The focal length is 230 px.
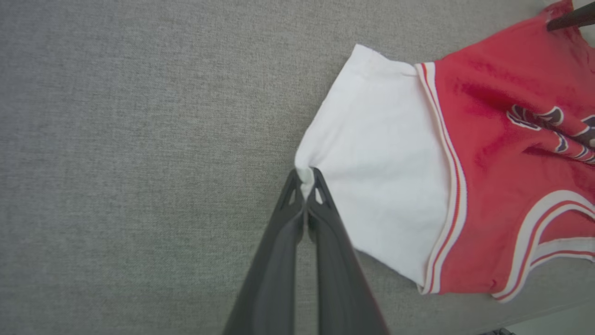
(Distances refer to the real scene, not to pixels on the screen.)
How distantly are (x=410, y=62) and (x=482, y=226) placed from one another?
139mm

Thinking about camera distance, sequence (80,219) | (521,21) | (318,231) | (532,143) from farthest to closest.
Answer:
1. (521,21)
2. (532,143)
3. (80,219)
4. (318,231)

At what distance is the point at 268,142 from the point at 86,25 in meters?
0.13

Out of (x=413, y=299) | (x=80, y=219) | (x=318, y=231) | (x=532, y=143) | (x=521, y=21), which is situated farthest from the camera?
(x=521, y=21)

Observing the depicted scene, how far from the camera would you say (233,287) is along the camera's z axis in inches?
5.08

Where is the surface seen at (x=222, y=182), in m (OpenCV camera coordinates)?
(-0.044, 0.014, 0.133)

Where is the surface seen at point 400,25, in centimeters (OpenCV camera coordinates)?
(8.4, -10.8, 18.2)

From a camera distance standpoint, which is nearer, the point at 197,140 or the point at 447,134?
the point at 197,140

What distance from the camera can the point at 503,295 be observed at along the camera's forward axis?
160 millimetres

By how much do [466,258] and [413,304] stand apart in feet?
0.18

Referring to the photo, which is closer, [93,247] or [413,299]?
[93,247]

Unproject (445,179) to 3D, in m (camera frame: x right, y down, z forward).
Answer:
(0.107, 0.015, 0.163)

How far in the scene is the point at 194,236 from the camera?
12.7cm

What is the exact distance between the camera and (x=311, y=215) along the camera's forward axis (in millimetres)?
78

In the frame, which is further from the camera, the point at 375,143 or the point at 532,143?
the point at 532,143

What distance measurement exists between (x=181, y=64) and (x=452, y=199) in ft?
0.68

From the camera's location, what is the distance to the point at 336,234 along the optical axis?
0.07 metres

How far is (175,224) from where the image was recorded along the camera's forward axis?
125 mm

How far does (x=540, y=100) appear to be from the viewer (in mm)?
176

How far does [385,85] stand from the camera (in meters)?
0.16

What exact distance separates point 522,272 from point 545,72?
0.18m

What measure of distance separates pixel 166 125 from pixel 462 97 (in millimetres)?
216

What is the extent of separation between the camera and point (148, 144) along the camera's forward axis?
12.7 cm
